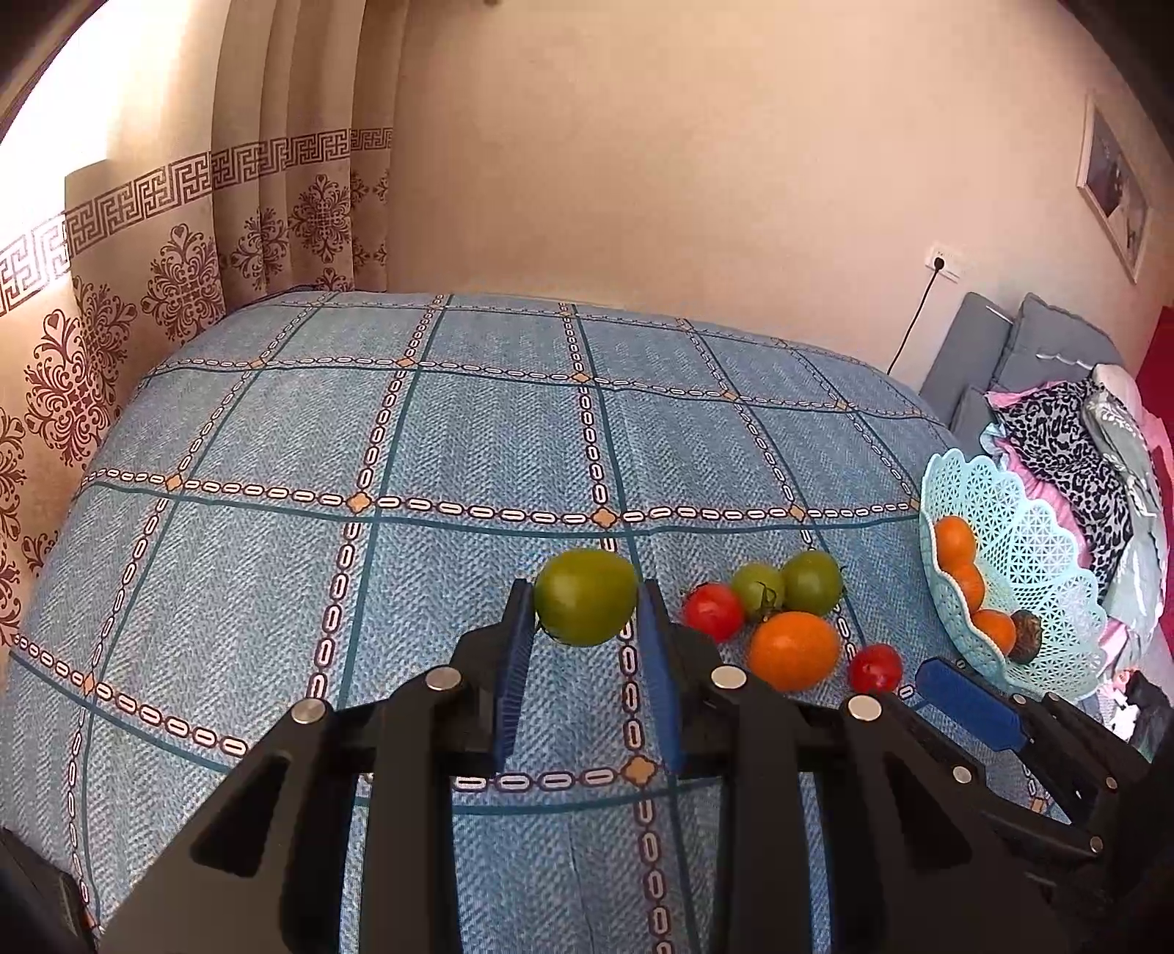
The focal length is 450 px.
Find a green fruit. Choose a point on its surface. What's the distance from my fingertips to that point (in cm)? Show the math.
Where the fingertips would meet: at (581, 599), depth ≈ 13.1 cm
Green fruit: at (585, 591), depth ≈ 11.7 cm
Forward = object depth − fingertip depth = 11.7 − 13.1 = -1.4 cm
Right of the fingertips ≈ 0.1 cm
Down from the fingertips ≈ -0.6 cm
Distance = √(forward² + right² + down²) = √((-1.4)² + 0.1² + (-0.6)²) = 1.5 cm
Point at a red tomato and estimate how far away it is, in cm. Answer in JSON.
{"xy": [711, 610], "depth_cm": 18.5}
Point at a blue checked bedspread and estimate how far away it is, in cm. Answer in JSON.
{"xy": [328, 492], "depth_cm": 20.8}
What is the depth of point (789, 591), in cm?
20.2
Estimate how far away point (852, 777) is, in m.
0.050
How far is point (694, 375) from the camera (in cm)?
37.0
